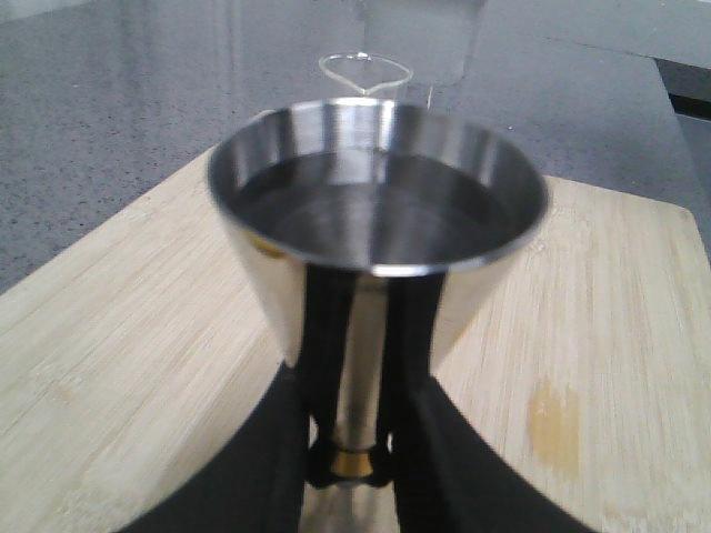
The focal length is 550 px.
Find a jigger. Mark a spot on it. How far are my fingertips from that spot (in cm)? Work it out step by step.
Where the fingertips would meet: pixel (354, 399), depth ~ 11.6 cm
Jigger: pixel (376, 215), depth ~ 10.6 cm
Ahead = object depth - fingertip depth = 10.6 - 11.6 = -1.0 cm
Right of the fingertips ~ 0.4 cm
Down from the fingertips ~ -3.8 cm
Distance = sqrt(ahead**2 + right**2 + down**2) = sqrt((-1.0)**2 + 0.4**2 + (-3.8)**2) = 3.9 cm
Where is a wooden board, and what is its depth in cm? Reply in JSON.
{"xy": [139, 354], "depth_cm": 19.3}
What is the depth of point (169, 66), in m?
0.48
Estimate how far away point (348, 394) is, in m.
0.09
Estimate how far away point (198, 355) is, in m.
0.20
